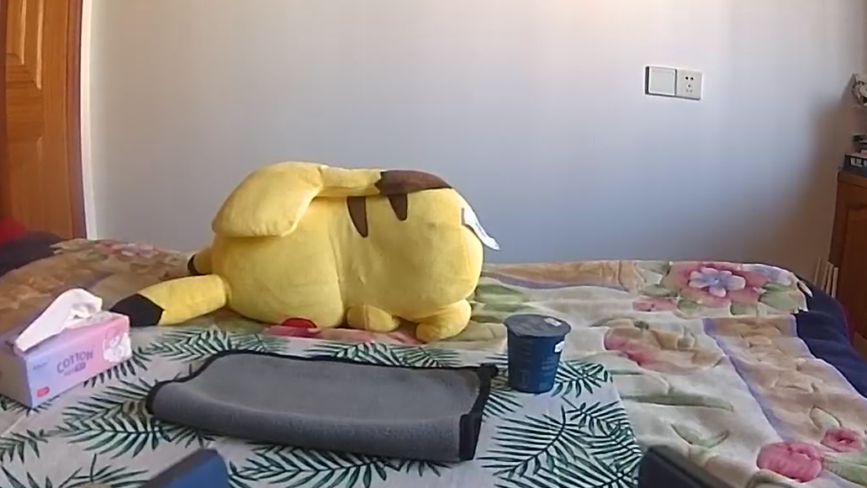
To move the view from the blue cup at (533, 336) over to the yellow plush toy at (374, 250), should the camera pan left or right?
left
Which direction word would mislead someone about where the yellow plush toy at (374, 250) is relative to the blue cup at (533, 336), left or right?
right
